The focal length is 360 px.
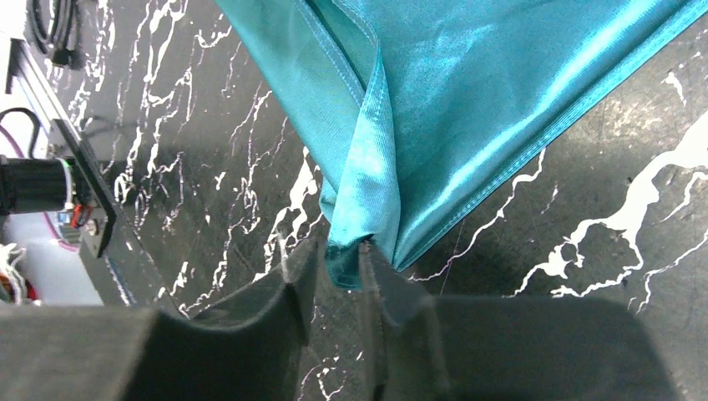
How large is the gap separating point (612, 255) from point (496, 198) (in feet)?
0.152

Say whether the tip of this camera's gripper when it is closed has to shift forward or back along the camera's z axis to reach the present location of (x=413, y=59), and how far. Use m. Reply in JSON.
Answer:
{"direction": "forward", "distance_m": 0.020}

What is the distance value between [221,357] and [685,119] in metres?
0.153

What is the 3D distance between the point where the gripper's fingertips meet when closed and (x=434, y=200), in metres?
0.050

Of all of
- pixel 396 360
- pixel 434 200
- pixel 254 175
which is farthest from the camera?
pixel 254 175

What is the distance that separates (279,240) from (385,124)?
113mm

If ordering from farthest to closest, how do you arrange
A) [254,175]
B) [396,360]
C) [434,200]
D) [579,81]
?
[254,175] → [434,200] → [579,81] → [396,360]

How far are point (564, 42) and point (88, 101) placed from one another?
18.50 inches

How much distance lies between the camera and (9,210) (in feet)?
1.233

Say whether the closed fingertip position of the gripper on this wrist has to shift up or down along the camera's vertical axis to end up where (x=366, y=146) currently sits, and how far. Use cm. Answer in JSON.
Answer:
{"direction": "up", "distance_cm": 4.2}

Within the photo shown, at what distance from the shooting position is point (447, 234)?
16.9 centimetres

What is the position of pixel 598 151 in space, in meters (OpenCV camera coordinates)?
(0.090, -0.019, 0.132)

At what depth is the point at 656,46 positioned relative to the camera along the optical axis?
120mm

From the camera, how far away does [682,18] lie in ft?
0.379

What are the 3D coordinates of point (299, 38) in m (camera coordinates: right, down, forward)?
(-0.032, -0.095, 0.208)

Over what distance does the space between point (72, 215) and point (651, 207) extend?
0.541m

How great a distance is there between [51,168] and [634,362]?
524 mm

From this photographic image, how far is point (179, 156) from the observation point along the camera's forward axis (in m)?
0.301

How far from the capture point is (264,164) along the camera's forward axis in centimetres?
23.9

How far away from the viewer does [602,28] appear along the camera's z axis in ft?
0.409

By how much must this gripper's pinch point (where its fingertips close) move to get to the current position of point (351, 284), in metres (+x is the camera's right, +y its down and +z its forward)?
(0.006, 0.017, 0.007)

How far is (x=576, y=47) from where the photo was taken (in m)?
0.129

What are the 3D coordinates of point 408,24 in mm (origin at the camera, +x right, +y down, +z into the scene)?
(25, -84, 169)

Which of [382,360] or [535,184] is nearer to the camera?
[382,360]

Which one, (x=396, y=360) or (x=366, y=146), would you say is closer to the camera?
(x=396, y=360)

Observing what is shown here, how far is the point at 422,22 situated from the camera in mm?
165
